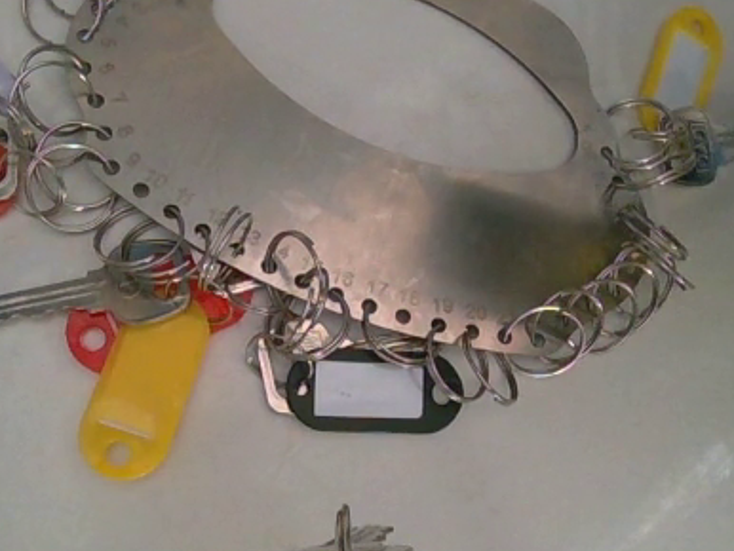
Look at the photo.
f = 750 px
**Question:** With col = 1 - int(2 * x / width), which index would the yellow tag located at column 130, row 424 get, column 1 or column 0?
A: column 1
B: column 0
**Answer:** A

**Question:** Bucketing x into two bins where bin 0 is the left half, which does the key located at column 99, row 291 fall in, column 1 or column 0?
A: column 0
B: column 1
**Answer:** A

